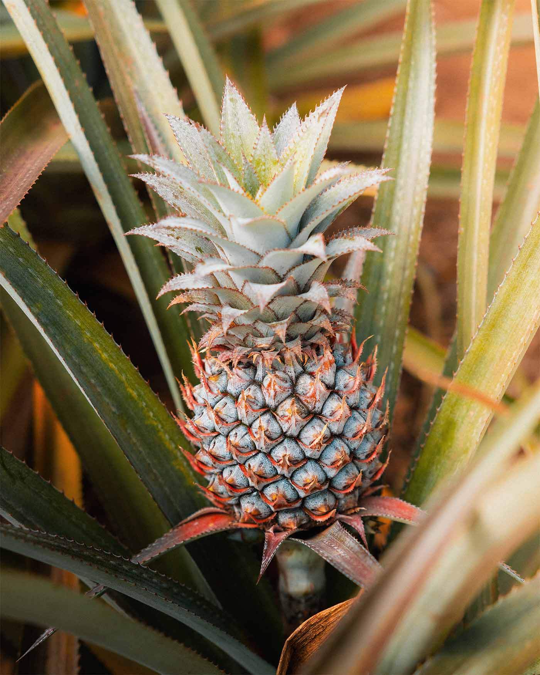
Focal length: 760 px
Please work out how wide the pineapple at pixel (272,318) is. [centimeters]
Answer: 10.0 cm
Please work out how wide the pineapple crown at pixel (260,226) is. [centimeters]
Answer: 13.4 cm
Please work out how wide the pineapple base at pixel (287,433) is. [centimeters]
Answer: 10.4 cm
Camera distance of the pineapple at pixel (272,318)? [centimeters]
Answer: 40.0 cm
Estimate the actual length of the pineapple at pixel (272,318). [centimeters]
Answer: 23.5 cm
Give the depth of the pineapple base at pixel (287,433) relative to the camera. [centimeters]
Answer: 39.4 cm
